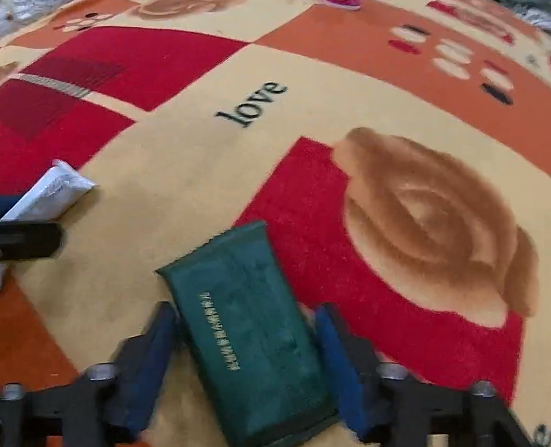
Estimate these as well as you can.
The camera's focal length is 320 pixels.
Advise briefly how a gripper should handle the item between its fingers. Grip gently by its sides
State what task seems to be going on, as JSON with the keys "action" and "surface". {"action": "grasping or placing a small flat item", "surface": "patterned fabric"}
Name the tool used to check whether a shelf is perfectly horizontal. A spirit level
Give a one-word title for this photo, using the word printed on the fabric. Love
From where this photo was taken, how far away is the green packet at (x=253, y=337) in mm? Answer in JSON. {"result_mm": 90}
